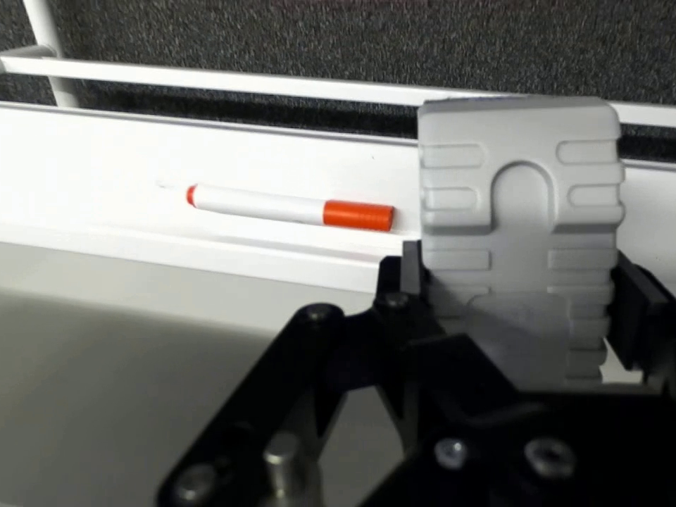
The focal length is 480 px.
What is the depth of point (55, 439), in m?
0.537
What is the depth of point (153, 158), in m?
0.324
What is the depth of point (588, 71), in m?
0.846
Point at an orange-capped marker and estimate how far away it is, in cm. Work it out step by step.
Pixel: (358, 215)
Edge pixels: (186, 196), (392, 219)
Size in the image = sqrt((392 - 186)^2 + (219 - 196)^2) = 207 px
True size: about 13.7 cm
Depth = focal length * true size / size in the image = 480 * 13.7 / 207 = 31.8 cm
